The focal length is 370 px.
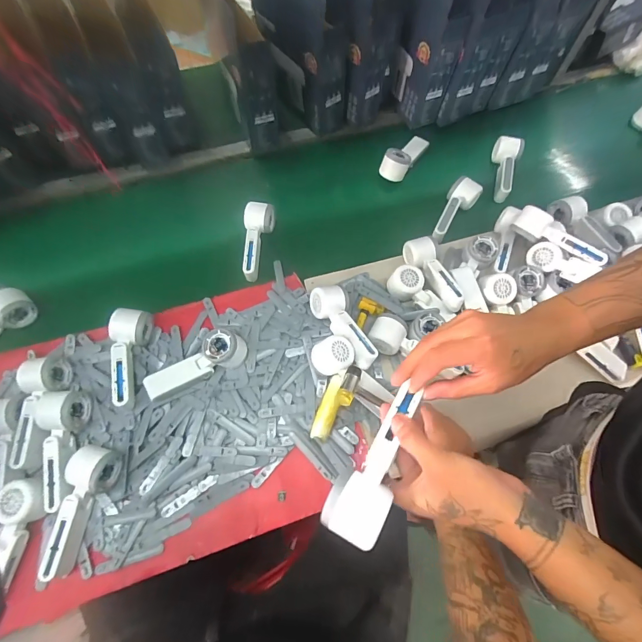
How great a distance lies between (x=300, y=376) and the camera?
0.632 metres

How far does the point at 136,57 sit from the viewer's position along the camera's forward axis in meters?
0.675

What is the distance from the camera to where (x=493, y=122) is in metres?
1.009

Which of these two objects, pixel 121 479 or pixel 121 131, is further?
pixel 121 131

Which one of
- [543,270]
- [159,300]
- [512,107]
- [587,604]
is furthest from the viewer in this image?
[512,107]

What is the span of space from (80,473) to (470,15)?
1.047 meters

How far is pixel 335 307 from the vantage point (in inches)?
25.12

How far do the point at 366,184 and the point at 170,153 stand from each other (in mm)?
458

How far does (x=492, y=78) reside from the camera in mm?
885

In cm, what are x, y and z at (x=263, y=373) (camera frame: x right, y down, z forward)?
(-9.7, 9.0, 62.7)

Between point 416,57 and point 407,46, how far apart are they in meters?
0.047

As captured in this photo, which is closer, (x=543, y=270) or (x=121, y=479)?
(x=121, y=479)

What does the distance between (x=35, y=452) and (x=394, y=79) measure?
1042mm

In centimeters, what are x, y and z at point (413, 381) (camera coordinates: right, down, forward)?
(9.1, 6.0, 36.6)

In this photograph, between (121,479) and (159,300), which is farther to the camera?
(159,300)

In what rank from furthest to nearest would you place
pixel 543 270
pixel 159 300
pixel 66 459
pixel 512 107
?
1. pixel 512 107
2. pixel 159 300
3. pixel 543 270
4. pixel 66 459

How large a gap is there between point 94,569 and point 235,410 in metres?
0.282

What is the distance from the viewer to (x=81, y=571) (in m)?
0.510

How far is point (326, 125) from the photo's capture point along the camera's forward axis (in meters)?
0.867

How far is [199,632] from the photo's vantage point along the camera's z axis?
0.594 m

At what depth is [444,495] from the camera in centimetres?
32.1

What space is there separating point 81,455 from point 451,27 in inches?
39.86

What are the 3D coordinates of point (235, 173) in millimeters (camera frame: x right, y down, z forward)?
(-197, -341, 847)
